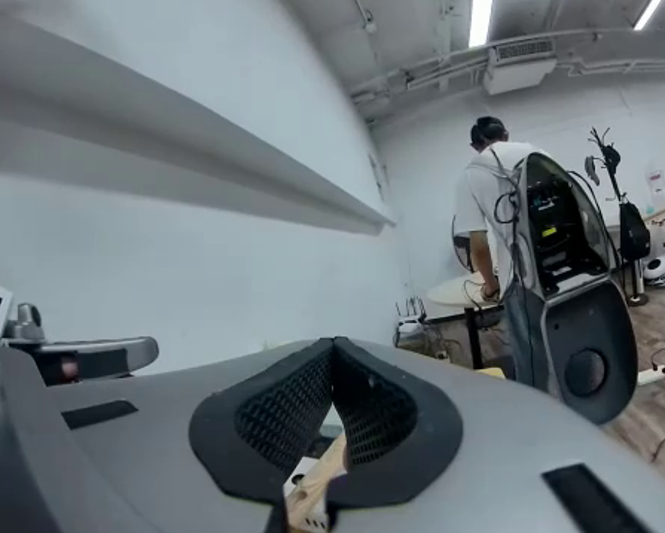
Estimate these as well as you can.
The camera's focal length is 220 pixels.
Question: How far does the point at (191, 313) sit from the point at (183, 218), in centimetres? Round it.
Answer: roughly 22 centimetres

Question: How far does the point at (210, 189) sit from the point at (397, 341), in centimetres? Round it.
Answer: roughly 204 centimetres

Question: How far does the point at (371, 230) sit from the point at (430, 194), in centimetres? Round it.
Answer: roughly 124 centimetres

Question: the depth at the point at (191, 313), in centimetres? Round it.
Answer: Looks like 45 centimetres.

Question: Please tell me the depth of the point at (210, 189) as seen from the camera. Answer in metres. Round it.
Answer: Roughly 0.53 metres.

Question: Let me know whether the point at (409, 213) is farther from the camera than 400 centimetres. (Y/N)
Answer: N

